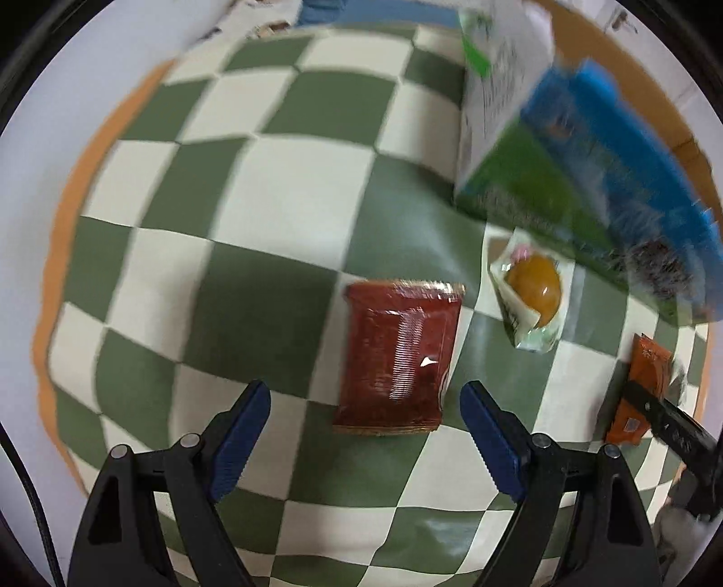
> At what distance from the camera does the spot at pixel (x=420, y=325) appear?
Roughly 13.6 centimetres.
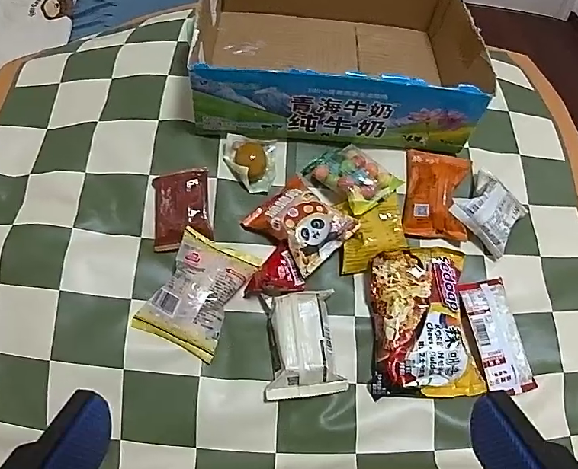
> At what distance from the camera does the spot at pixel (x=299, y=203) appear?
Roughly 32.0 centimetres.
